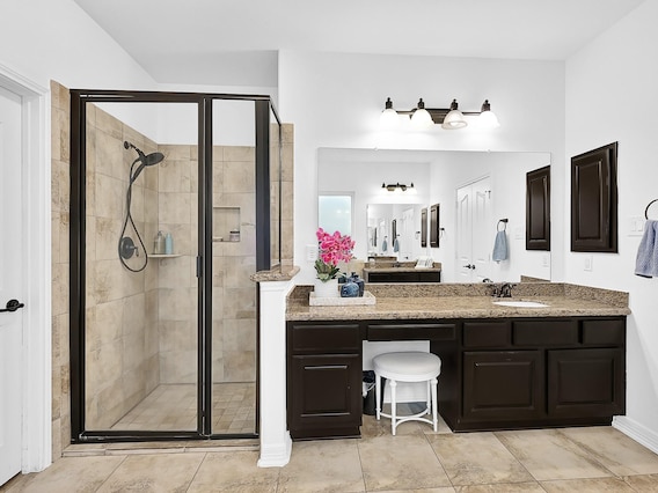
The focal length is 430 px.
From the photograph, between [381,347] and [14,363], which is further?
[381,347]

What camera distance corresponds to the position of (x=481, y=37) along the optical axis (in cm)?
299

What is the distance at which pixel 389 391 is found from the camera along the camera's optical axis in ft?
10.8

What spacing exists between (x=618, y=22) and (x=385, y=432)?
311 centimetres

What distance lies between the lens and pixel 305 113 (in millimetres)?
3238

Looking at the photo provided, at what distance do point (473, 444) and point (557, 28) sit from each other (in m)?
2.78

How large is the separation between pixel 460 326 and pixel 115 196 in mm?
2279

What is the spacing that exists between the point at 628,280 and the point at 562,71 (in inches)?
67.9

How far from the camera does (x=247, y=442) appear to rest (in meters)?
2.65

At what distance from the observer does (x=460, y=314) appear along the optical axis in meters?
2.65

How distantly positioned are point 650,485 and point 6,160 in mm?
3674

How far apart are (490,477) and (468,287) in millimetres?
1390

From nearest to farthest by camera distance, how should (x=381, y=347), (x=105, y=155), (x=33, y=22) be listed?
(x=33, y=22) < (x=105, y=155) < (x=381, y=347)

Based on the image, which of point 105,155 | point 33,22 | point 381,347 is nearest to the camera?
point 33,22

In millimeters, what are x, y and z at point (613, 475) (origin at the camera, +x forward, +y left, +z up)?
(2269, -1532, -1232)

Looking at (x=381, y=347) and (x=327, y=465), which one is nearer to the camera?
(x=327, y=465)

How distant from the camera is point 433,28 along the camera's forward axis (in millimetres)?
2879

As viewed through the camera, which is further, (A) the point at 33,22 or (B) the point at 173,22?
(B) the point at 173,22

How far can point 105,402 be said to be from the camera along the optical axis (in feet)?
9.00

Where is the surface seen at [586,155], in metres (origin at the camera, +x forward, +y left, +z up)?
(3.08, -1.88, 0.66)

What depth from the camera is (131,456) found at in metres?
2.55

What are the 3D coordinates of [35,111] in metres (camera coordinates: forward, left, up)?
(2.34, 1.56, 0.72)

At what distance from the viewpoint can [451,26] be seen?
2.84 m
